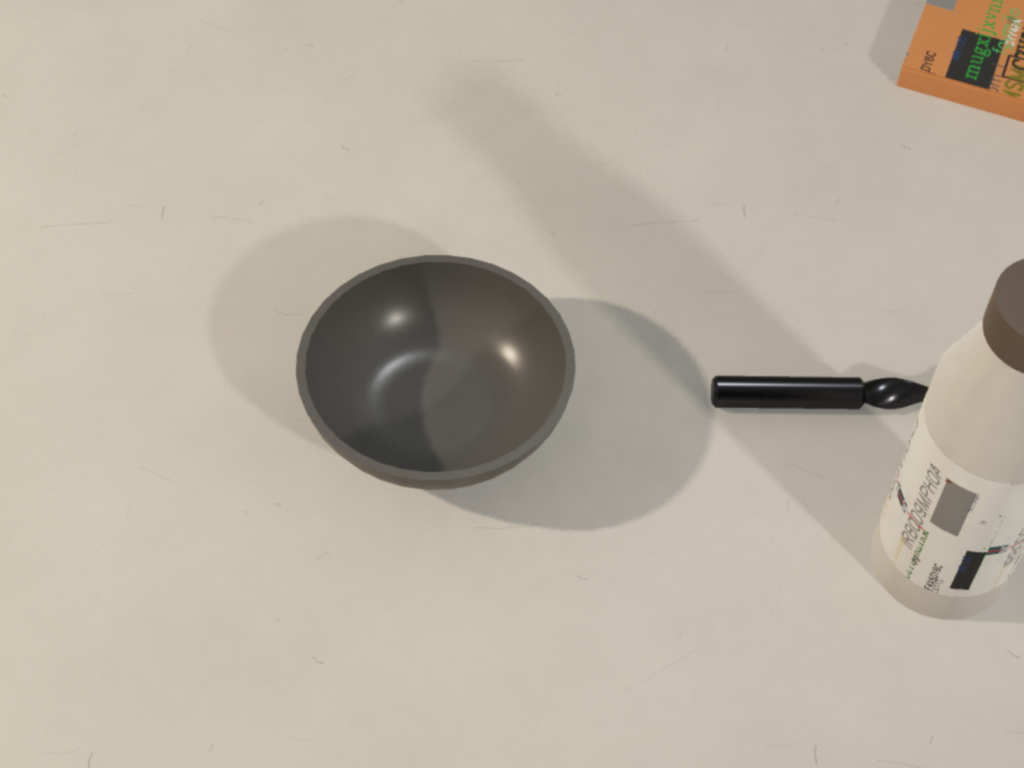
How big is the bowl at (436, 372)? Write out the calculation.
True size ≈ 8.9 cm
Endpoints: (296, 372), (574, 372)
Size in the image = 574 − 296 = 278 px
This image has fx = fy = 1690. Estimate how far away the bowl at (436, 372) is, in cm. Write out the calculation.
Depth = focal length × true size ÷ size in the image = 1690 × 8.9 ÷ 278 = 54.1 cm
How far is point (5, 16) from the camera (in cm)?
67.5
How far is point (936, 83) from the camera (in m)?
0.652
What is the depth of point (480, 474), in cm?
52.0
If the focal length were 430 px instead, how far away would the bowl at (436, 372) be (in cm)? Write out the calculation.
Depth = focal length × true size ÷ size in the image = 430 × 8.9 ÷ 278 = 13.8 cm
